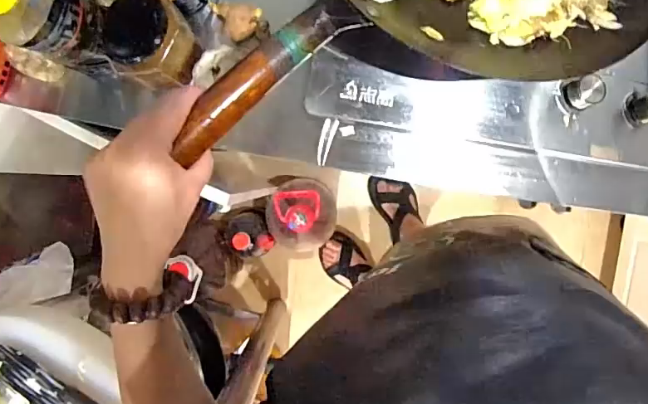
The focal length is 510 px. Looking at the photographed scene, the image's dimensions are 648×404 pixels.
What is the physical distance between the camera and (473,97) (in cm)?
137.4

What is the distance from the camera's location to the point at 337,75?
0.53 m

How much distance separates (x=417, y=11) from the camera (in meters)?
0.42

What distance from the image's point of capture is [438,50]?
0.39 m

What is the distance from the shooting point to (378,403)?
24.8 cm

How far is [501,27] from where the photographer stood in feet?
1.39

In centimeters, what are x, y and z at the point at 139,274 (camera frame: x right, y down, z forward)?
(-12.4, 4.9, 32.2)

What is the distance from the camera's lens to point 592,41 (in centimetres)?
40.6

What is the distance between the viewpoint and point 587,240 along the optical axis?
1245 millimetres

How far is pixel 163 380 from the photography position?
339 mm
